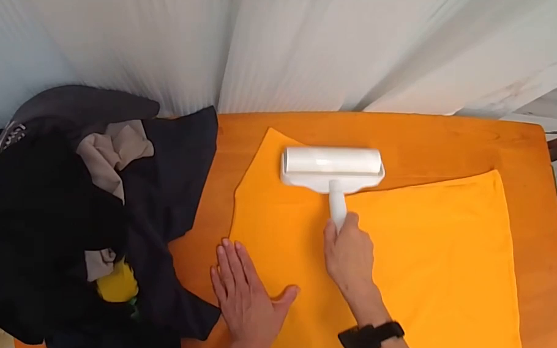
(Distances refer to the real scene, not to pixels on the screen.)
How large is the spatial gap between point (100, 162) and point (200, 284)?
0.25 m

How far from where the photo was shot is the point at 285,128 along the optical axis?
0.66 metres

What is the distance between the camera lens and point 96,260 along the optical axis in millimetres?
460

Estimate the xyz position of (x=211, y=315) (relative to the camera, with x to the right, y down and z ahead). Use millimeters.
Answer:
(-111, 220, 563)

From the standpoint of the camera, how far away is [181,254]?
0.58 m

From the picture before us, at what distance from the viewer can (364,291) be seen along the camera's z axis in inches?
18.37

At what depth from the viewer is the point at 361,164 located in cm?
61.8

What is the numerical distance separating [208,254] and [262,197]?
12.9 centimetres

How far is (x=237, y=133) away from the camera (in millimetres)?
645

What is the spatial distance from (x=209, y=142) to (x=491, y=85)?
521 mm

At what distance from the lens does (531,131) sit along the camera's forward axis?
0.74m

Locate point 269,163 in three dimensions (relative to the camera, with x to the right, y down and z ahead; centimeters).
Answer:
(-1.6, -1.8, 64.0)

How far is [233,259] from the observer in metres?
0.58

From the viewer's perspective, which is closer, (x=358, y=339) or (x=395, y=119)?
(x=358, y=339)

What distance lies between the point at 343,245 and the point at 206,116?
0.32m

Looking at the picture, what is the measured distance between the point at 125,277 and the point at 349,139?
0.44 m

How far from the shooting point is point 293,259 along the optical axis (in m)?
0.60

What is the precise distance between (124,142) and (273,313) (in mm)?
345

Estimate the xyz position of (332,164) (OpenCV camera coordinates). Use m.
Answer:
(0.087, -0.016, 0.612)
